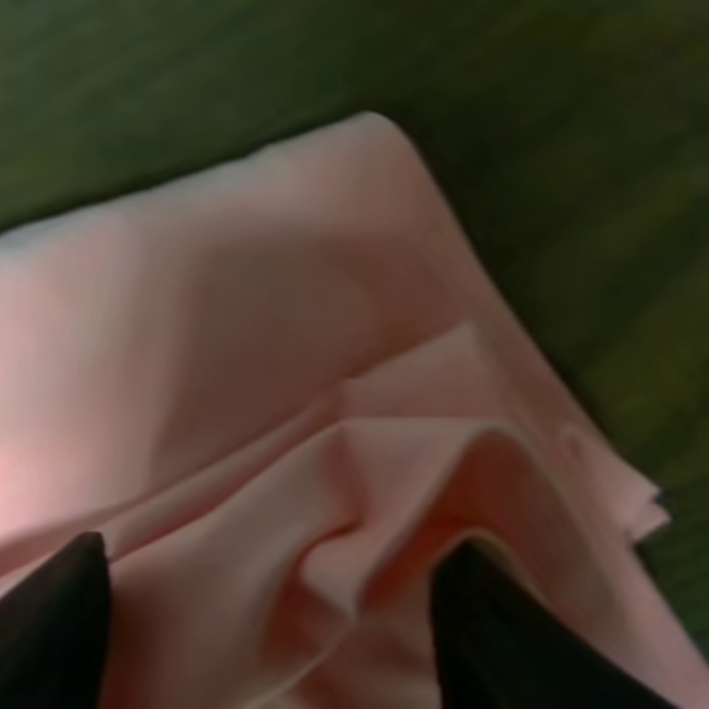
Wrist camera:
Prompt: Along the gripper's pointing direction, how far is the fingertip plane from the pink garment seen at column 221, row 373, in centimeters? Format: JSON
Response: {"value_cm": 3.6}

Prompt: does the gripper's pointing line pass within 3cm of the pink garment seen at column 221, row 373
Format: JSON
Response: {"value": true}

